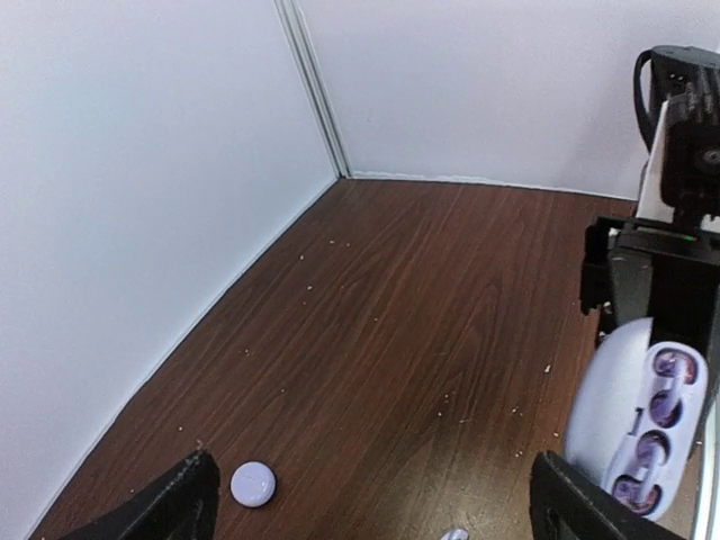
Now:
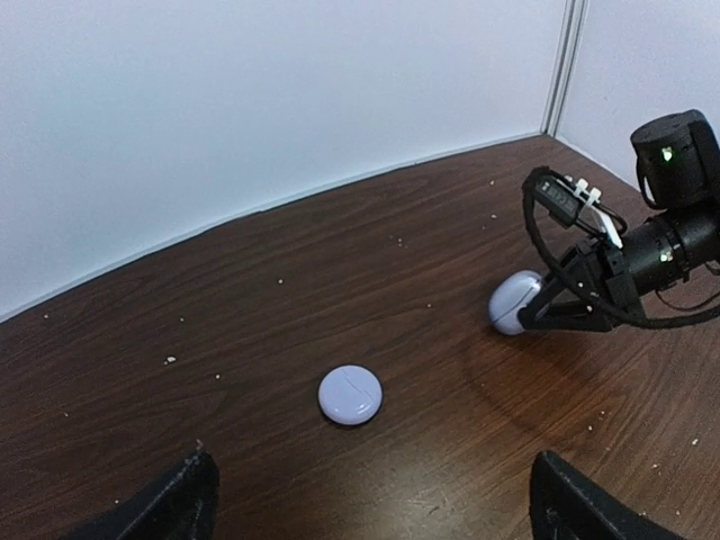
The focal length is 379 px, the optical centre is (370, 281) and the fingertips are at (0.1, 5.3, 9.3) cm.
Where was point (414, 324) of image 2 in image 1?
[277, 410]
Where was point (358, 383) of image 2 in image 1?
[254, 474]
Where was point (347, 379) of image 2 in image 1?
[245, 476]
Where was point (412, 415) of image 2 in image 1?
[301, 476]
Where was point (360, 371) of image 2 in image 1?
[252, 465]
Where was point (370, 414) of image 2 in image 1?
[272, 490]
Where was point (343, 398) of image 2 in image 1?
[248, 489]
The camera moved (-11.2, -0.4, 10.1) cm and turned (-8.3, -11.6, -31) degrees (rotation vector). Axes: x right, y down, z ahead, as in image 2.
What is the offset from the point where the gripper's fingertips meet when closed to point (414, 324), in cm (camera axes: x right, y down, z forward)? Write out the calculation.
Same point in image 1: (277, 410)
Lens distortion: too large to triangulate
Depth ≈ 35.2 cm
Right of the camera = (x - centre x) × depth / focal length = (414 - 370) × 35.2 / 379 = 4.1 cm
Down from the camera = (y - centre y) × depth / focal length = (324 - 281) × 35.2 / 379 = 4.0 cm
Offset = (right, down, depth) - fingertips = (4.1, 4.0, 35.2) - (0.1, 5.3, 9.3) = (4.0, -1.3, 25.9) cm
Between the fingers? no
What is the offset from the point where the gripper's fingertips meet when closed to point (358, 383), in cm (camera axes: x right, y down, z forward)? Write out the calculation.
Same point in image 1: (254, 474)
Lens distortion: too large to triangulate
Depth ≈ 28.6 cm
Right of the camera = (x - centre x) × depth / focal length = (358 - 370) × 28.6 / 379 = -0.9 cm
Down from the camera = (y - centre y) × depth / focal length = (383 - 281) × 28.6 / 379 = 7.7 cm
Offset = (right, down, depth) - fingertips = (-0.9, 7.7, 28.6) - (0.1, 5.3, 9.3) = (-1.0, 2.4, 19.3) cm
Between the fingers? no
